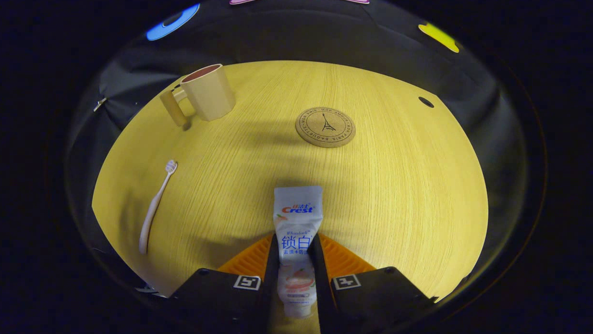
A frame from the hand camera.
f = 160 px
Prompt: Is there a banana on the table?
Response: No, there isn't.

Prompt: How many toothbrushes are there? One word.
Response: One

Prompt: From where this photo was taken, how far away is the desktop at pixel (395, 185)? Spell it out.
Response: Eighteen centimetres.

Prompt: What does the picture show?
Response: A gripper holds a Crest toothpaste tube over a wooden table with a mug, a toothbrush and a round coaster on it.

